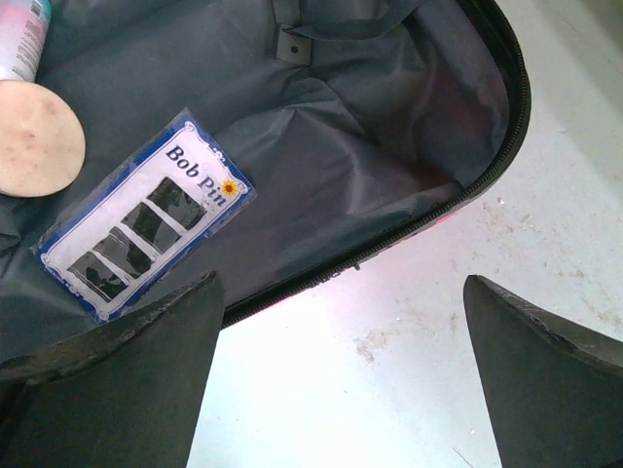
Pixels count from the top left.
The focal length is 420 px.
Between the spot at (87, 24) and the blue-bordered card located at (144, 228), the one closer to the camera is the blue-bordered card located at (144, 228).
The estimated depth of the tube located at (3, 33) from the camera is 0.362 m.
Out of the round beige cap located at (16, 136) and the spot at (57, 409), closest to the camera is the spot at (57, 409).
A string stretched from the round beige cap located at (16, 136) to the blue-bordered card located at (144, 228) would measure 0.117 m.
The spot at (413, 343) appears at a camera distance of 0.311 m.
The spot at (398, 142) appears at a camera distance of 0.319 m.
